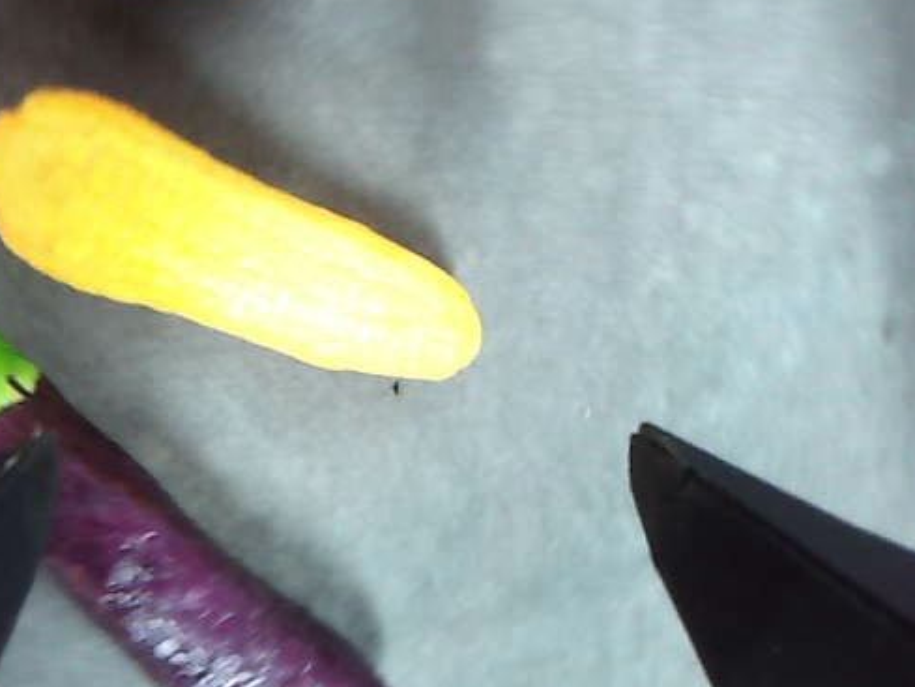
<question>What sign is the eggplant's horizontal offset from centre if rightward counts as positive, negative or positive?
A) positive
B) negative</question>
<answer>B</answer>
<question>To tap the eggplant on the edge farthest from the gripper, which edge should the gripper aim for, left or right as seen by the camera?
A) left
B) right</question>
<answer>A</answer>
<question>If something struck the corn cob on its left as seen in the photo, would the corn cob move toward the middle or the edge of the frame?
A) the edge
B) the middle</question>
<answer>B</answer>
